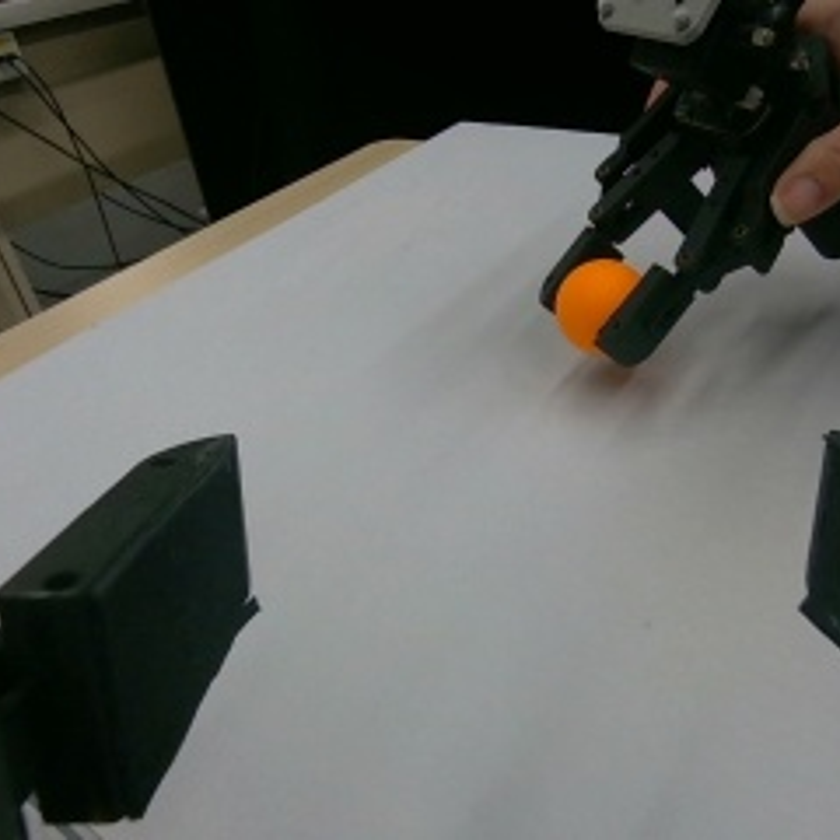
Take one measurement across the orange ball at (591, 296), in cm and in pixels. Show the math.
True size ≈ 3.6 cm
Edge pixels: (569, 339), (610, 262)
Apparent size = sqrt((610 - 569)^2 + (339 - 262)^2) = 87 px
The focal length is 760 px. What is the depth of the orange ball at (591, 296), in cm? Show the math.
Depth = focal length * true size / apparent size = 760 * 3.6 / 87 = 31.4 cm
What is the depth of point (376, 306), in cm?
43.4
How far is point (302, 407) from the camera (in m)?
0.359
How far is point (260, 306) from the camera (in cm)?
44.8
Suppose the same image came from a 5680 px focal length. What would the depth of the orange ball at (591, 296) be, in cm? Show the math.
Depth = focal length * true size / apparent size = 5680 * 3.6 / 87 = 235.0 cm
